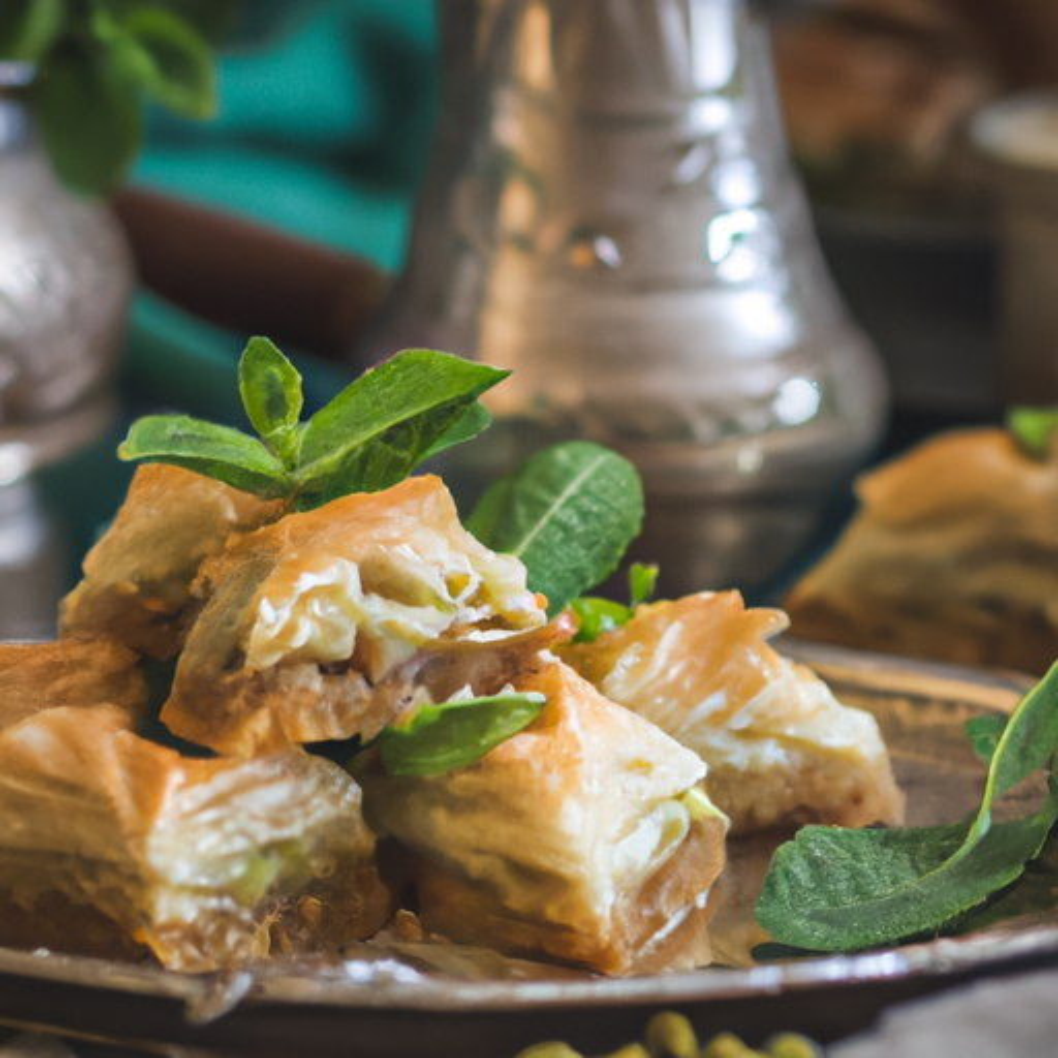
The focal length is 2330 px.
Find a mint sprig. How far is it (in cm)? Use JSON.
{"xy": [329, 437], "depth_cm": 31.9}
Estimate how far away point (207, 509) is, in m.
0.321
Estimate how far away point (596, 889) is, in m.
0.295
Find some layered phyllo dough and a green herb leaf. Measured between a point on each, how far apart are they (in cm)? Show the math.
Layered phyllo dough: at (339, 618), depth ~ 29.1 cm
Green herb leaf: at (387, 424), depth ~ 31.1 cm
Gap across the image ~ 2.6 cm
Depth gap = 31.1 - 29.1 = 2.0 cm
Straight-line distance = sqrt(gap across the image**2 + depth gap**2) = sqrt(2.6**2 + 2.0**2) = 3.3 cm
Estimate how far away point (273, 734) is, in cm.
29.1
